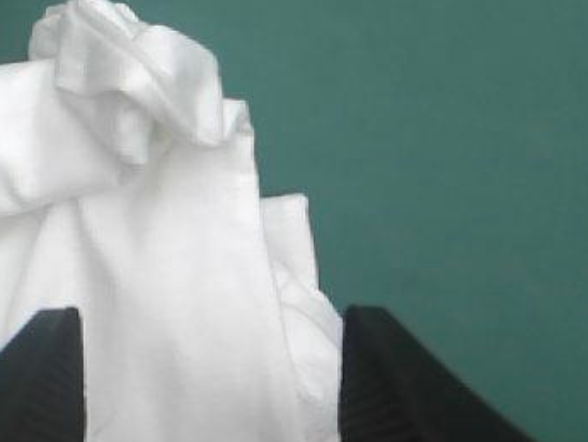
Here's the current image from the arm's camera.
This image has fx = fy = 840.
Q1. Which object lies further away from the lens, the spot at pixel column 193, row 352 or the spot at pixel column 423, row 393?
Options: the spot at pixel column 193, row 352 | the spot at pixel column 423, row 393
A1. the spot at pixel column 193, row 352

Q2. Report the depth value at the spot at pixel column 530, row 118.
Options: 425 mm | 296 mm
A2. 296 mm

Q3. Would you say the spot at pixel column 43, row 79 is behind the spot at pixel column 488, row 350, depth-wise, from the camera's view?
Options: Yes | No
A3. No

